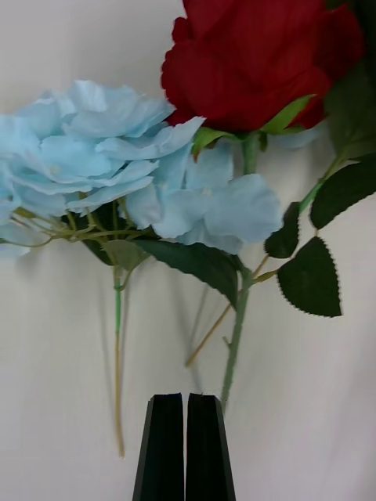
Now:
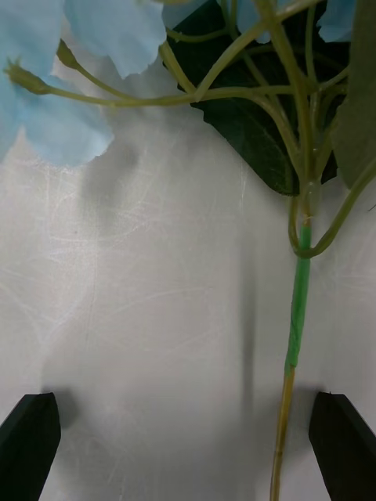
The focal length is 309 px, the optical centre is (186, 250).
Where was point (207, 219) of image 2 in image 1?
[80, 269]
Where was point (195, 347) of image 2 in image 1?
[78, 324]
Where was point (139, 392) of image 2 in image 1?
[52, 347]
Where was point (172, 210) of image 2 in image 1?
[63, 266]
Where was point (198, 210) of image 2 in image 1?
[75, 265]
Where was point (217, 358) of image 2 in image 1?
[89, 328]
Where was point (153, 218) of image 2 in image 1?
[54, 270]
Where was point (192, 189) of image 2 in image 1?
[72, 256]
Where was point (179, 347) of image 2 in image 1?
[71, 325]
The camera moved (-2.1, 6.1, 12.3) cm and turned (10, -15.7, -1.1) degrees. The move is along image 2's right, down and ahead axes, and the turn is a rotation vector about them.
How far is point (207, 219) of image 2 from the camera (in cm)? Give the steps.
In image 1: (80, 269)
Lens distortion: small
Without the rotation = (80, 269) rotated by (-10, 15.7, 1.1) degrees = (166, 321)
Parallax in y = 321 - 219 = 102 px
Pixels from centre = 321 - 250 = 71 px
Depth = (focal length × move down - pixels from centre × move ahead) / parallax = (309 × 6.1 - 71 × 12.3) / 102 = (1884.9 - 873.3) / 102 = 1011.6 / 102 = 9.9 cm
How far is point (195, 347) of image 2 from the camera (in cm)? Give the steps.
In image 1: (78, 324)
Lens distortion: small
Without the rotation = (78, 324) rotated by (-10, 15.7, 1.1) degrees = (162, 377)
Parallax in x = 162 - 195 = -33 px
Pixels from centre = 162 - 186 = -24 px
Depth = (focal length × move right - pixels from centre × move ahead) / parallax = (309 × (-2.1) - (-24) × 12.3) / (-33) = (-648.9 - (-295.2)) / (-33) = -353.7 / (-33) = 10.7 cm
